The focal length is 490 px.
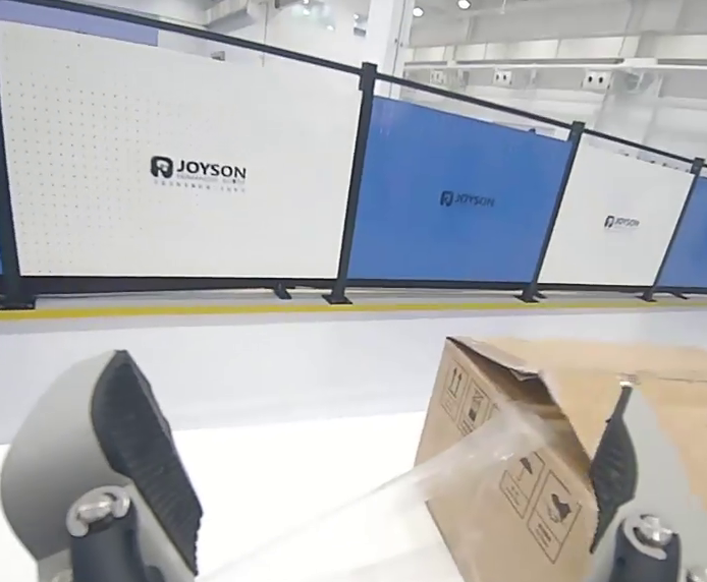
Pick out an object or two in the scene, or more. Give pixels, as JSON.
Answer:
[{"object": "box", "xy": [690, 458]}, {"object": "tape", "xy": [344, 520]}]

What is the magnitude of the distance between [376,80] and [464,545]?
245.6cm

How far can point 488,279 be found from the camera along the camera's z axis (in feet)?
10.76

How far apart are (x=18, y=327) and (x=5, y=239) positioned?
1.207 ft

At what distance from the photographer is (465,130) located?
110.87 inches

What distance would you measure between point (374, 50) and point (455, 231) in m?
6.76

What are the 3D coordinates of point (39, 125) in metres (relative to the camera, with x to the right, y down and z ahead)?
(-1.197, -0.628, 1.963)

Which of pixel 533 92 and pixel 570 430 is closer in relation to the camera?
pixel 570 430

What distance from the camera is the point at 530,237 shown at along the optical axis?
10.866ft

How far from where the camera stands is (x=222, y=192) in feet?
7.75

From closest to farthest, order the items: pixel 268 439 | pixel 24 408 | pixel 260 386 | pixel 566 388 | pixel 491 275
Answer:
pixel 566 388 < pixel 268 439 < pixel 24 408 < pixel 260 386 < pixel 491 275

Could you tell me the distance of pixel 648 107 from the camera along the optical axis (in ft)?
27.09

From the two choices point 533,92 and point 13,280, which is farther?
point 533,92

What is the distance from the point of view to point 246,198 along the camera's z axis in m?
2.42

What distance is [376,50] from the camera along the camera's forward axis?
8710 mm

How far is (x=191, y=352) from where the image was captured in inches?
77.23

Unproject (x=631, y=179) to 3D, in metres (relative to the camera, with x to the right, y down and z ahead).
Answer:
(1.986, -0.806, 3.519)

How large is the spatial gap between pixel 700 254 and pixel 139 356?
15.115 ft
